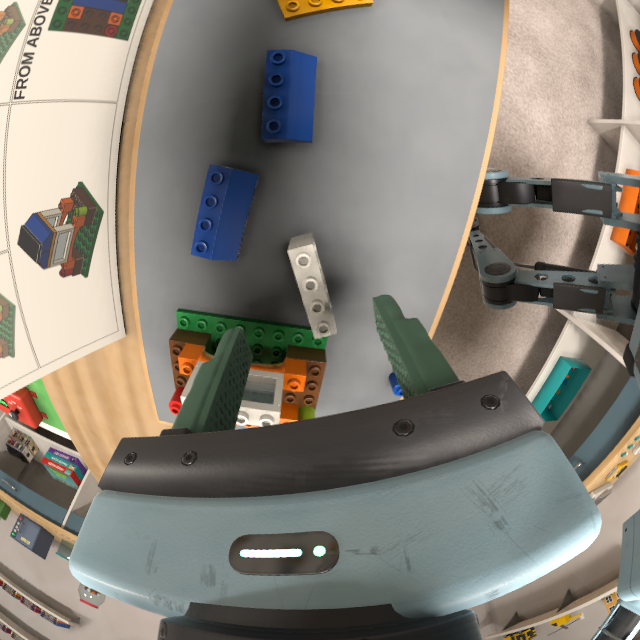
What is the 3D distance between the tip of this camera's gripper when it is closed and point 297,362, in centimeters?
7.2

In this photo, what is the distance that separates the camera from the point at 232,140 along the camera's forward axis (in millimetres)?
167

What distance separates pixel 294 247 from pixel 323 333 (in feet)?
0.194

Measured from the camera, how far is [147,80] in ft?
0.443

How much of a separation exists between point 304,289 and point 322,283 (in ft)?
0.040

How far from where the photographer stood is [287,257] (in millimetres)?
209

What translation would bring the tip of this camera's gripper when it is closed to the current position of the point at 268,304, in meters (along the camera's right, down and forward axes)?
(-0.035, -0.017, 0.074)

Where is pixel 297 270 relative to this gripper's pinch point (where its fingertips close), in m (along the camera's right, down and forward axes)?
(-0.008, -0.034, 0.022)

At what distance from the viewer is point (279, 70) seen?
0.131 meters

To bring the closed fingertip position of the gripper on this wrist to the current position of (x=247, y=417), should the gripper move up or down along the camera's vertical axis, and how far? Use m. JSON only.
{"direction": "down", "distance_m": 0.055}

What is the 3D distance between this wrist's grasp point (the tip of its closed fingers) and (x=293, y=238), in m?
0.077

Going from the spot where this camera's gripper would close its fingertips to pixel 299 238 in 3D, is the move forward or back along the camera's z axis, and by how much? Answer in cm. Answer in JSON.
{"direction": "forward", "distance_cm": 3.9}

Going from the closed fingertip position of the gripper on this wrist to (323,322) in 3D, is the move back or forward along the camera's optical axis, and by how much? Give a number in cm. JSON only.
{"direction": "forward", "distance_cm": 3.7}

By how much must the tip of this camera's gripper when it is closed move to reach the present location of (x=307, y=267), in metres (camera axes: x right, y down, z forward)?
(-0.002, -0.035, 0.017)

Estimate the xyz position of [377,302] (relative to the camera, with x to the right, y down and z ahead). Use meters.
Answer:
(0.028, -0.008, 0.139)

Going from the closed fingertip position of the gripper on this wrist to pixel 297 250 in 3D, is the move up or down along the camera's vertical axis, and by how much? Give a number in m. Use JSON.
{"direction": "up", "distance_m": 0.046}

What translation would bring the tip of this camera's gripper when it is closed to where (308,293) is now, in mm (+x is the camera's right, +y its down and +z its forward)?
(-2, -21, 30)

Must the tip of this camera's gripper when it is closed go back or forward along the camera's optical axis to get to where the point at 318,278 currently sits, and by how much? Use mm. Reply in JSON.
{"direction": "forward", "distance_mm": 25}

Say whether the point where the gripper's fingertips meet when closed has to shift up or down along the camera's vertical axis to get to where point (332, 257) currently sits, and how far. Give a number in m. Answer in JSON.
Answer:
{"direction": "up", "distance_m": 0.050}

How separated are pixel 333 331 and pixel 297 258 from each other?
0.187 ft
